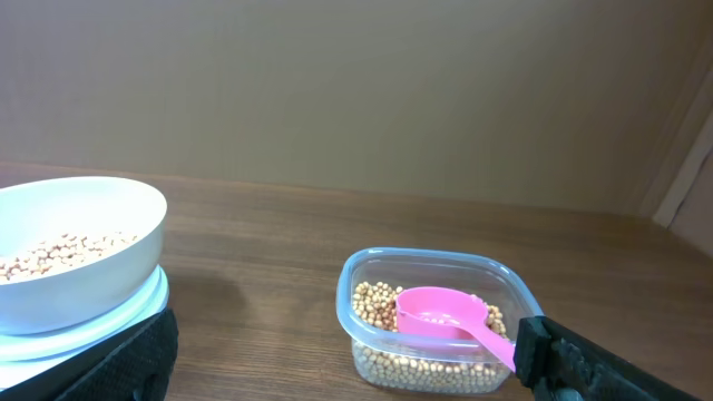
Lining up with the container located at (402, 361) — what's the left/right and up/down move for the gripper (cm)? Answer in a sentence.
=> The offset is 3.6 cm right and 14.6 cm down.
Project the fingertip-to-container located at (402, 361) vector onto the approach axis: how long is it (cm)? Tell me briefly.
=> 11.9 cm more.
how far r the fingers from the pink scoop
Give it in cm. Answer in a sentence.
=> The pink scoop is 24.6 cm away.
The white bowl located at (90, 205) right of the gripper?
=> No.
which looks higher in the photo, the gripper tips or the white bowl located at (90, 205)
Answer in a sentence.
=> The white bowl located at (90, 205) is higher in the photo.
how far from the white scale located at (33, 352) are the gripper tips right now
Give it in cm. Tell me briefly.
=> Looks like 28.2 cm.
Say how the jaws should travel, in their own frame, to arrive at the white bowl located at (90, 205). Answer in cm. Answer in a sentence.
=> Measured from the fingertips in the gripper's own frame, the white bowl located at (90, 205) lies 26.5 cm left, 8.3 cm down and 25.1 cm forward.
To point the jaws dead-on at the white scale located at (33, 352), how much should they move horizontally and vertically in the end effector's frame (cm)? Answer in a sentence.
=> To center the white scale located at (33, 352) on the tool axis, the gripper moves 22.4 cm left and 13.1 cm down.
